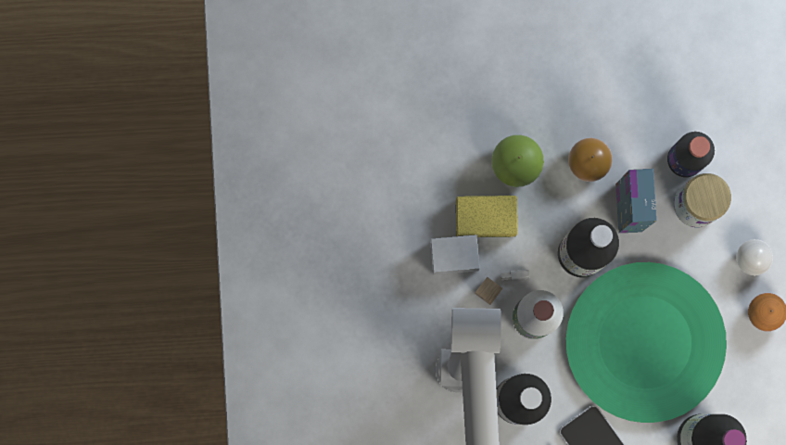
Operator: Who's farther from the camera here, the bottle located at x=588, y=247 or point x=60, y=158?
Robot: Point x=60, y=158.
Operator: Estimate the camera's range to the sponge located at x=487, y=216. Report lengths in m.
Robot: 3.01 metres.
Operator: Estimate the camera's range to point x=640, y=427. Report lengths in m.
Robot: 3.02 metres.
